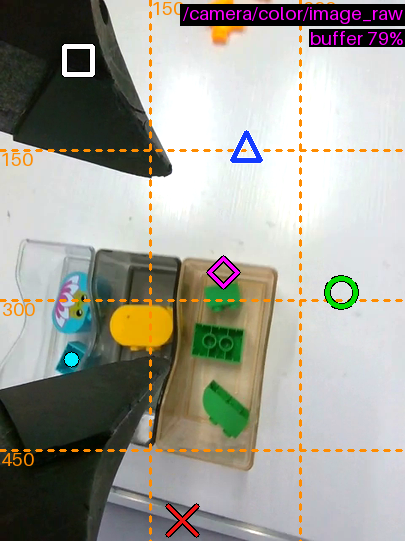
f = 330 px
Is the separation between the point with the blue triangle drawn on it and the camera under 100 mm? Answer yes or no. No.
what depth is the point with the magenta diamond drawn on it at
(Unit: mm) 336 mm.
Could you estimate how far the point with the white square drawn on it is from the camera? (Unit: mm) 72 mm.
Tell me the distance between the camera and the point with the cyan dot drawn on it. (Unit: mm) 334 mm.
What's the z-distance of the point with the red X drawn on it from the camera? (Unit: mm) 325 mm.
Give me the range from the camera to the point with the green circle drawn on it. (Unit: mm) 316 mm.
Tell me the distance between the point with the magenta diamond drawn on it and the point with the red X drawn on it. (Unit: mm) 250 mm.
